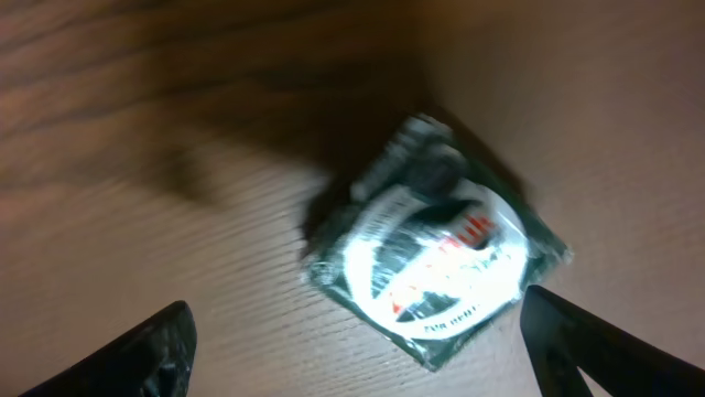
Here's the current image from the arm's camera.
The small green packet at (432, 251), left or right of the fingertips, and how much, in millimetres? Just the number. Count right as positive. +26
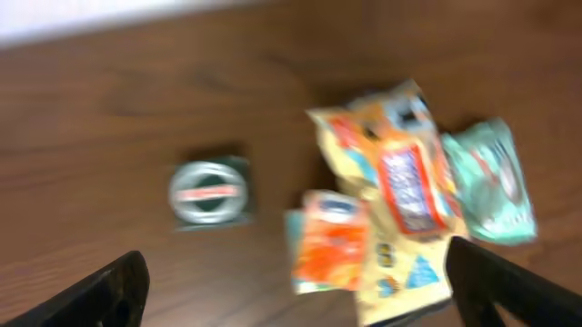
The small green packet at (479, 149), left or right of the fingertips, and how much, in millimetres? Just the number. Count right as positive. +185
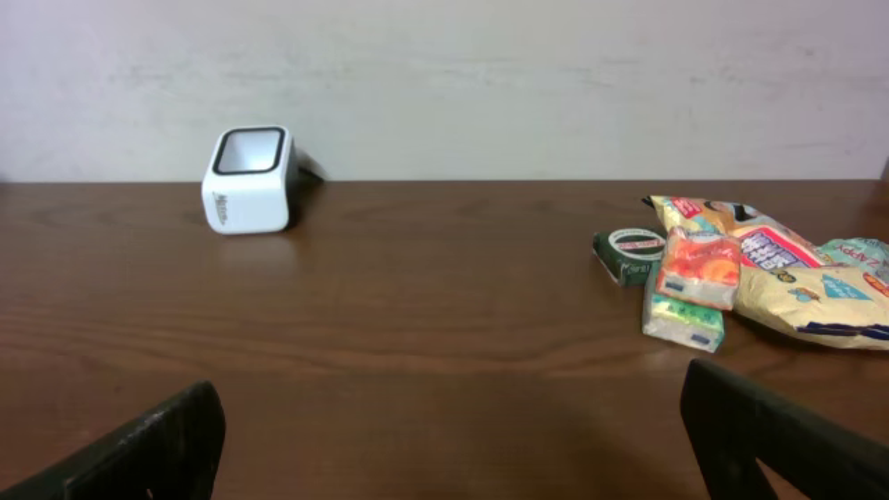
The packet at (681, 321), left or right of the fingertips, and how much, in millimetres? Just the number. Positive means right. +177
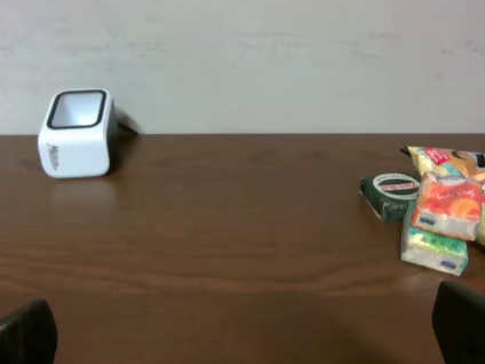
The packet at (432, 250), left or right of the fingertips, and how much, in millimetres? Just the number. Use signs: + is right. +177
